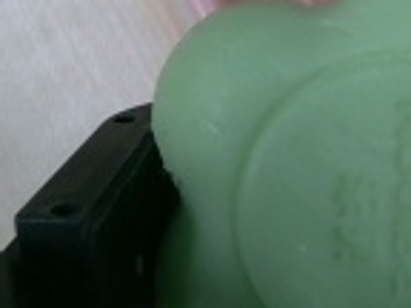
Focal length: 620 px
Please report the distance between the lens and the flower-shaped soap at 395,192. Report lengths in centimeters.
6.6 centimeters
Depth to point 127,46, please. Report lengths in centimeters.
18.3 centimeters
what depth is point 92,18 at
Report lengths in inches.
7.2 inches
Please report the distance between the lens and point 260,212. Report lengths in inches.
2.7 inches
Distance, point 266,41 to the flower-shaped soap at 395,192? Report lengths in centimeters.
2.2 centimeters
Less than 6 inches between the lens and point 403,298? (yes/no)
yes
